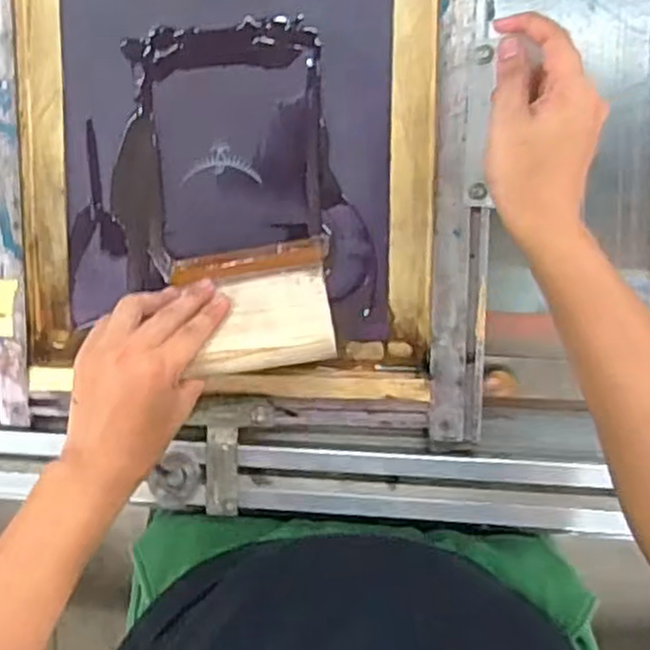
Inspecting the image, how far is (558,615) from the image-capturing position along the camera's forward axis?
575 millimetres

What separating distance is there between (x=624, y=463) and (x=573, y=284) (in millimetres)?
103

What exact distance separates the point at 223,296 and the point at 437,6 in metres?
0.260

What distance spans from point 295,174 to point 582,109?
0.207 metres

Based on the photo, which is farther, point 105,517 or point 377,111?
point 377,111

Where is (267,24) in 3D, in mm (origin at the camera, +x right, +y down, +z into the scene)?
(-45, -230, 546)

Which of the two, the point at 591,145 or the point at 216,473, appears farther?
the point at 216,473

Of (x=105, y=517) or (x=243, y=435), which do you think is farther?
(x=243, y=435)

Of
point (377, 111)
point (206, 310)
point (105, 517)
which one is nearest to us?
point (105, 517)

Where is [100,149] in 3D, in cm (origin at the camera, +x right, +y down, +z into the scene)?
(-18.3, -14.4, 57.2)

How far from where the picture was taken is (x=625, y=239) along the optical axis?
603 millimetres

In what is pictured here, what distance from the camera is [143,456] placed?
46.5 centimetres

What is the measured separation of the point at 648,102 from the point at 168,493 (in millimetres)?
472

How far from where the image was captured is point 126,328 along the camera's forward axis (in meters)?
0.487

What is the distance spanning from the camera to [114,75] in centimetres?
55.8

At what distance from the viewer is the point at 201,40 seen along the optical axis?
550 mm

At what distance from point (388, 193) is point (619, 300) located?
0.197 m

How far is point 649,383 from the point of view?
43.2 centimetres

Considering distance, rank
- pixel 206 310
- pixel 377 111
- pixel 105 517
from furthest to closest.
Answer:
1. pixel 377 111
2. pixel 206 310
3. pixel 105 517

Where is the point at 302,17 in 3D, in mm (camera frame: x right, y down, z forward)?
(-18, -233, 545)

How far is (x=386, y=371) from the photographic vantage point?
1.964 ft

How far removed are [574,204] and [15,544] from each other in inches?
15.63

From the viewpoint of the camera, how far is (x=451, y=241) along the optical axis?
1.860 ft
